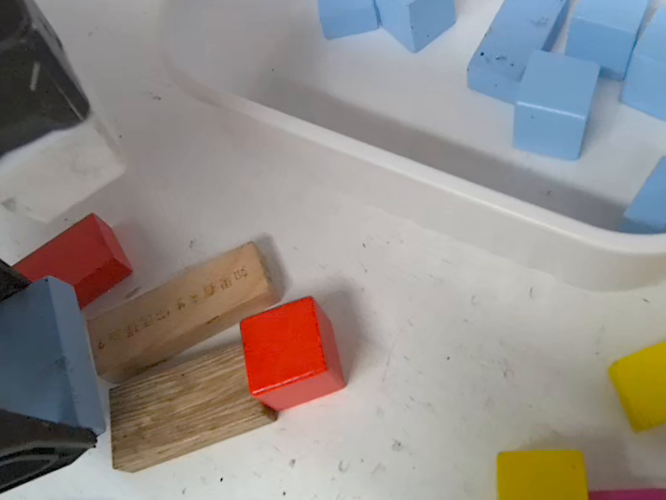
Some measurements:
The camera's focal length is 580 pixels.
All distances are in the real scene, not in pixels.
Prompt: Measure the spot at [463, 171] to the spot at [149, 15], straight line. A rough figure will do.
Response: 21cm

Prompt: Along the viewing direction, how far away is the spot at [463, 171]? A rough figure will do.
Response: 26cm

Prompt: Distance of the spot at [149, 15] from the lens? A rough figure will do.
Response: 36cm

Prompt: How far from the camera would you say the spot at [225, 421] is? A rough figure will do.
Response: 23cm

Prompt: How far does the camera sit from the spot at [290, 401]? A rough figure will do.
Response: 23cm

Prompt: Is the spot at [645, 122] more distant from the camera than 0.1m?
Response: yep

